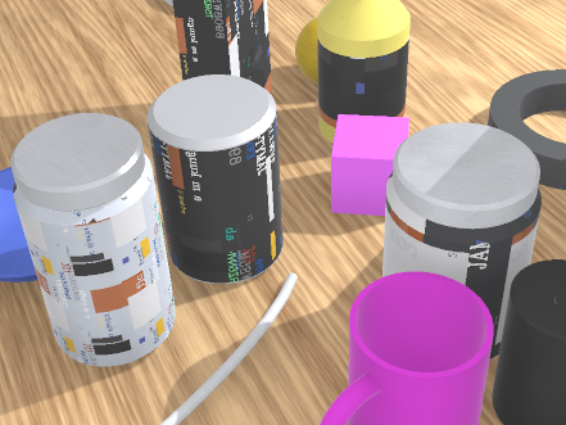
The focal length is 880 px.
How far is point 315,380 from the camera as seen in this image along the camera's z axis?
0.486 metres

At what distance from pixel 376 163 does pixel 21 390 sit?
253 millimetres

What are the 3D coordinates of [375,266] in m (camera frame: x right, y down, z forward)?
(0.057, 0.033, 0.551)

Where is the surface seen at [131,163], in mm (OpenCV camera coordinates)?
(-74, -24, 426)

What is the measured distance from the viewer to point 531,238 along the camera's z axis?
445mm

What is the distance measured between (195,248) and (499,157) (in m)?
0.185

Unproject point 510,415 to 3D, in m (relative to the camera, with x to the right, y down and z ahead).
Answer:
(0.113, 0.101, 0.451)

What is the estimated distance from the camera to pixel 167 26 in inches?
31.32

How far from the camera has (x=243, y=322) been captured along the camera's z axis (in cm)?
51.9

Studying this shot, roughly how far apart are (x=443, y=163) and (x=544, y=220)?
16.6cm

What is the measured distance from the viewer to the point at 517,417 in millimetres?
447

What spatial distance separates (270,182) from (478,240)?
134mm

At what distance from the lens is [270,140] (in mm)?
493

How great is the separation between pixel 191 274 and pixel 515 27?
39.4 cm

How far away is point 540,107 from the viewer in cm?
66.4

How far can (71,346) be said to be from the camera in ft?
1.596

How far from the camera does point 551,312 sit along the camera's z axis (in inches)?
16.11
